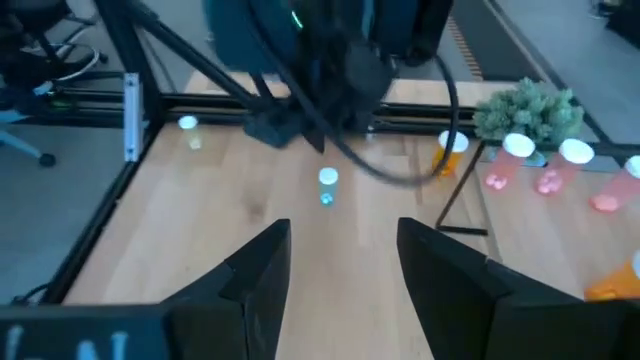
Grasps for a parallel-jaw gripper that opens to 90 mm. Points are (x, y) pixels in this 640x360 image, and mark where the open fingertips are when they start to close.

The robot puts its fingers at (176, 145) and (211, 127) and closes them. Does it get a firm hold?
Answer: Yes

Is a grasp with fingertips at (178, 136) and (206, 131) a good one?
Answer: Yes

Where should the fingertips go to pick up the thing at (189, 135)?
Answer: [[179, 138], [205, 130]]

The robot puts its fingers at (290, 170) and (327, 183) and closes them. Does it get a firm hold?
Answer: No

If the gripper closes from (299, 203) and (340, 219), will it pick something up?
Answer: No

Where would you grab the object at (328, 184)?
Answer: [[312, 188], [343, 188]]

